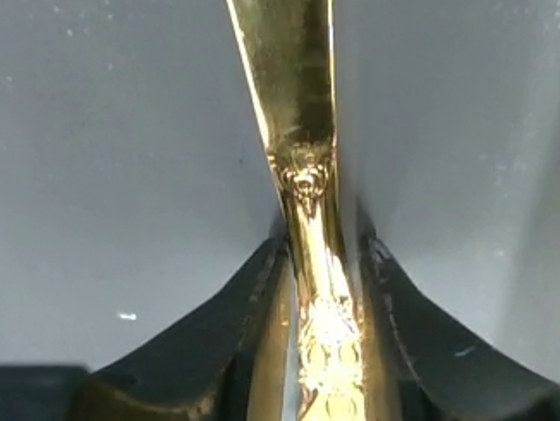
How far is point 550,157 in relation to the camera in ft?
0.426

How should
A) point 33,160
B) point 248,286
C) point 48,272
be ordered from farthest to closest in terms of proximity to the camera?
1. point 48,272
2. point 33,160
3. point 248,286

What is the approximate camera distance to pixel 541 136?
4.98 inches

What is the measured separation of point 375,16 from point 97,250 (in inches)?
3.24

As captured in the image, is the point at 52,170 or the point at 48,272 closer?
the point at 52,170

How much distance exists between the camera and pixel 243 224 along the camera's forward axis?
146mm

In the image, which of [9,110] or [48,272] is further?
[48,272]

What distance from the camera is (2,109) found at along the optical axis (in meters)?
0.129

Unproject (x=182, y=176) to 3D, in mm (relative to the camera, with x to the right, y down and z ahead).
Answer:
(-20, -7, 138)

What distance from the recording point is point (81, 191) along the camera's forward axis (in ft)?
0.467

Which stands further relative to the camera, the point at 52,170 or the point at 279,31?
the point at 52,170

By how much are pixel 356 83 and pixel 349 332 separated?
0.225 feet

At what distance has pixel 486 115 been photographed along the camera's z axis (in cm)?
12.4

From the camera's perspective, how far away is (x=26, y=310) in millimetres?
170

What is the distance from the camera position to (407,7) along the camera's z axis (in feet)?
0.362

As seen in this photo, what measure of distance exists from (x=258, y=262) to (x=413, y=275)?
0.045m

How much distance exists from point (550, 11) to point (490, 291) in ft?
0.234

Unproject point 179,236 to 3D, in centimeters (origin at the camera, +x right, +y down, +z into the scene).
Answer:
(-2.2, 0.5, 15.0)

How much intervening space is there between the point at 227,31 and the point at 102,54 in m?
0.023

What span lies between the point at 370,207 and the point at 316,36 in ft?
0.135

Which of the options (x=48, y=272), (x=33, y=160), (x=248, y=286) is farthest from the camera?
(x=48, y=272)

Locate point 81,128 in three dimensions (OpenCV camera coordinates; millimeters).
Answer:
(-38, -16, 131)

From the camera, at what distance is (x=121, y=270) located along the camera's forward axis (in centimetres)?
15.8
